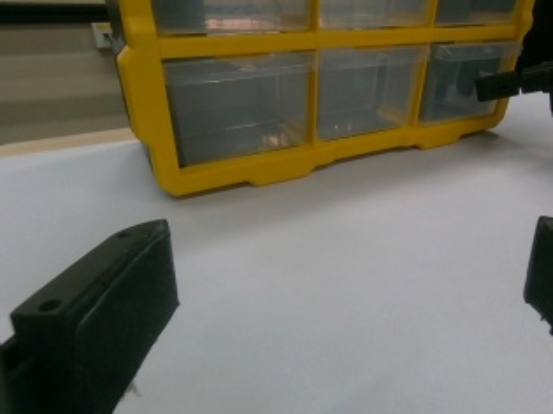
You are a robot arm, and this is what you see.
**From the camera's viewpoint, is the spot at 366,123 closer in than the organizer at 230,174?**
no

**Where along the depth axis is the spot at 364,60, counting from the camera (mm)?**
About 317 mm from the camera.

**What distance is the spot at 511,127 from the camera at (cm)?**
About 45.2 cm from the camera.

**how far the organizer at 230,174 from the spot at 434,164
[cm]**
Approximately 20.0 cm.

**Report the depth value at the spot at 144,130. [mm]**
Looks like 272 mm.

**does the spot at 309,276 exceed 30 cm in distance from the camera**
no

